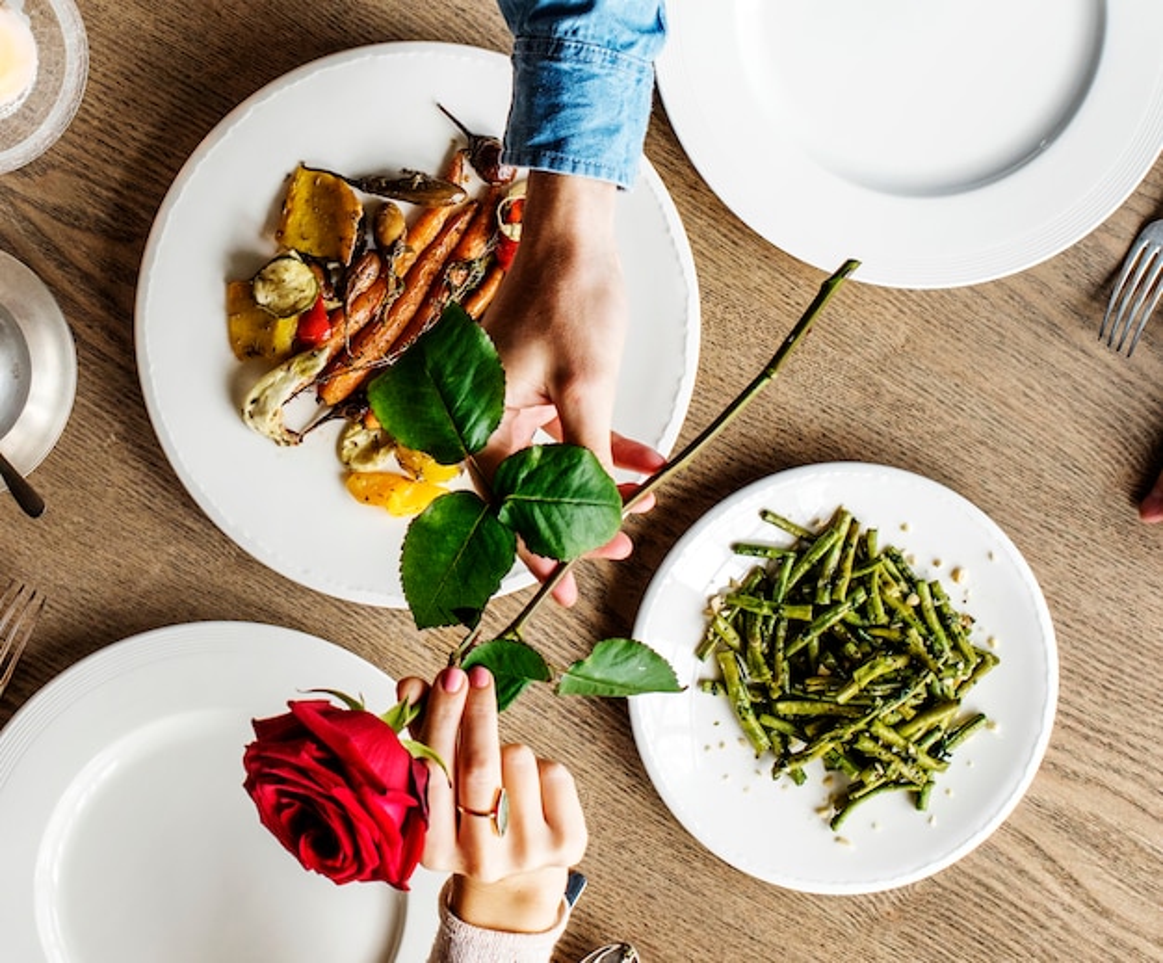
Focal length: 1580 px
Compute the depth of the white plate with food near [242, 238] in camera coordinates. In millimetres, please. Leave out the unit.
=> 774
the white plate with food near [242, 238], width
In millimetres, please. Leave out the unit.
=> 271
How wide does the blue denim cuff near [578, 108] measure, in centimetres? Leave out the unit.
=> 6.8
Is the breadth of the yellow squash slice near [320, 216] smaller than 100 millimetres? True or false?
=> true
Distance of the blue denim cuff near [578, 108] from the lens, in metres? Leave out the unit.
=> 0.716
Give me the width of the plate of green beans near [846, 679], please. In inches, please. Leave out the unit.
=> 8.7
